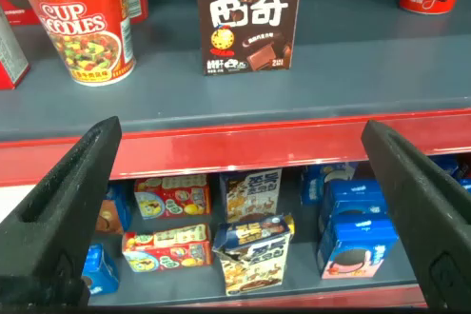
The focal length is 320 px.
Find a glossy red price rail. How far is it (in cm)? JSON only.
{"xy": [213, 148], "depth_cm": 26.7}
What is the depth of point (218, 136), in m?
0.26
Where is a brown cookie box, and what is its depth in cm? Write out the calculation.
Position in the image: (247, 1)
Endpoints: (200, 23), (295, 23)
Size in pixels = 295 - 200 = 95 px
Actual size ~ 8.9 cm
Distance = focal length * actual size / size in pixels = 320 * 8.9 / 95 = 30.0 cm
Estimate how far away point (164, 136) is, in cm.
26.2
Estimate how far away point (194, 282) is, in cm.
57.6
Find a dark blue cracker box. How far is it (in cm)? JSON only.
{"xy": [99, 274], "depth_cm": 52.5}
